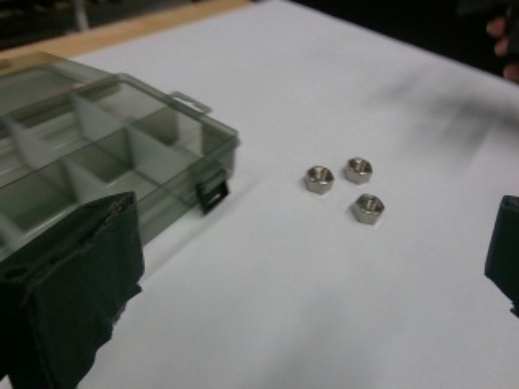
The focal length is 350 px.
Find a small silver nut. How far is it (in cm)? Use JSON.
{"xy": [368, 207], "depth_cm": 27.9}
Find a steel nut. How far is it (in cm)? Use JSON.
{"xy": [358, 168], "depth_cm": 31.1}
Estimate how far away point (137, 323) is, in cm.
19.0
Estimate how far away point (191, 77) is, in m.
0.385
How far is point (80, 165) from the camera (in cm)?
23.2
